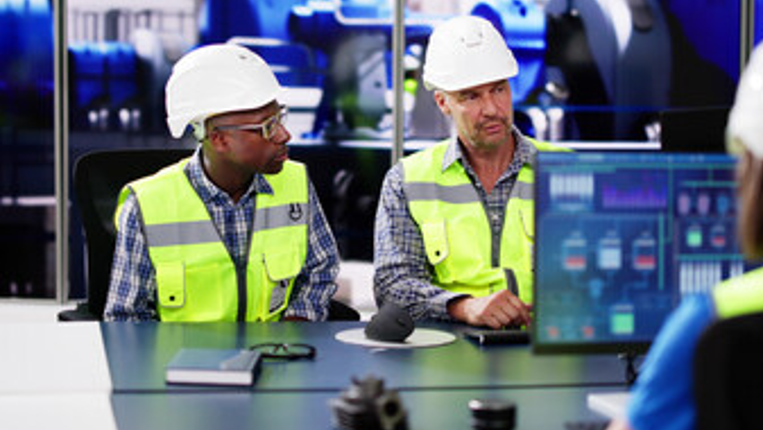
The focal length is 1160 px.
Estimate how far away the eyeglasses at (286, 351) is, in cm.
229.1
